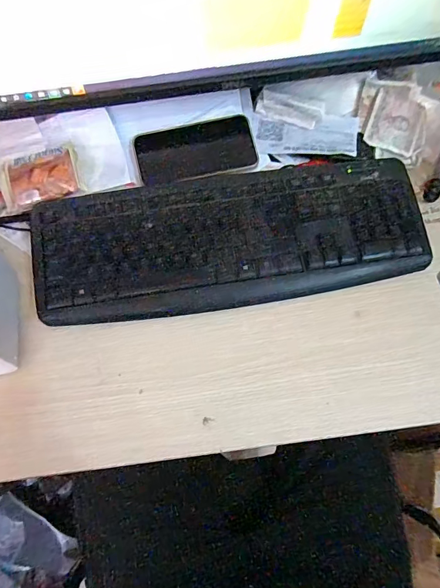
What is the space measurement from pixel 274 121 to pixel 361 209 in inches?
6.42

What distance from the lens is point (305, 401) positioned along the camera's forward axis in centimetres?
43.5

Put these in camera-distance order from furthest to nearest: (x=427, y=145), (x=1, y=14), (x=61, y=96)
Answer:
(x=427, y=145) > (x=61, y=96) > (x=1, y=14)

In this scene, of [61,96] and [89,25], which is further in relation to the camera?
[61,96]

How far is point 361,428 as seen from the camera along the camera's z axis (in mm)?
428

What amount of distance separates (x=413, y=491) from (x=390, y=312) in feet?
1.538

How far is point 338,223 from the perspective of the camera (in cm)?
47.8

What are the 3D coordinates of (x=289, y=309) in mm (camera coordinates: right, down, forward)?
(81, 19, 472)

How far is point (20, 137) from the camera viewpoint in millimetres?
507

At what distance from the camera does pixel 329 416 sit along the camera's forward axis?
16.98 inches

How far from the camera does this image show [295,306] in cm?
47.3

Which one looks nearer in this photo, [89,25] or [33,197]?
[89,25]

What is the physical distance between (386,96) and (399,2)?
9.9cm

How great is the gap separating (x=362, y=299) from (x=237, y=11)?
0.330 m

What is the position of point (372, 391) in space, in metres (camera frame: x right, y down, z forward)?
(0.168, 0.108, 0.443)

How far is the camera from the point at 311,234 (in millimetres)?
472

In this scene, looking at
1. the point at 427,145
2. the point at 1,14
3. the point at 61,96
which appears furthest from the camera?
the point at 427,145

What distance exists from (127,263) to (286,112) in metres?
0.284

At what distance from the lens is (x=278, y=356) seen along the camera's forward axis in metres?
0.449

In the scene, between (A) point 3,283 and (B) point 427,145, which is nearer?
(A) point 3,283

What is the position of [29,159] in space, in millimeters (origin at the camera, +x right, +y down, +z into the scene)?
(-229, -160, 488)

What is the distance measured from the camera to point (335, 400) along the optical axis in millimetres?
439

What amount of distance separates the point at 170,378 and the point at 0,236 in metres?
0.270
